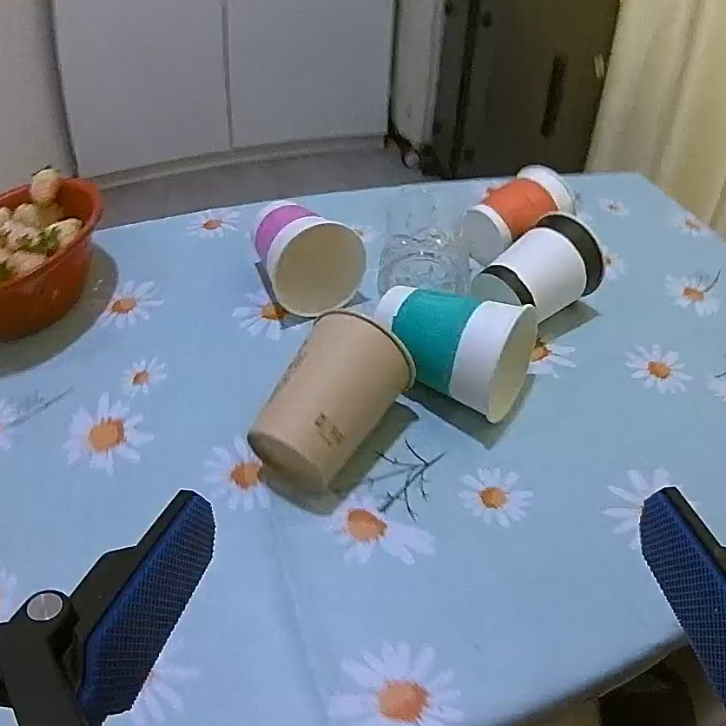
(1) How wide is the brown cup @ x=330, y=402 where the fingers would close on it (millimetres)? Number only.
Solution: 57
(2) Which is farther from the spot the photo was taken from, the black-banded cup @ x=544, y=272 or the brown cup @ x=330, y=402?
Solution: black-banded cup
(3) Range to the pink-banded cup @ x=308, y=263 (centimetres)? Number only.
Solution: 37
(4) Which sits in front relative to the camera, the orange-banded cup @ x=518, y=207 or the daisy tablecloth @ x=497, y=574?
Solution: daisy tablecloth
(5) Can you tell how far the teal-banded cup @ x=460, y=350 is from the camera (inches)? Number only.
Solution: 12
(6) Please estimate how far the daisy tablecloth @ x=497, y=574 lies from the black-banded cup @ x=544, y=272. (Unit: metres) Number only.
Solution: 0.21
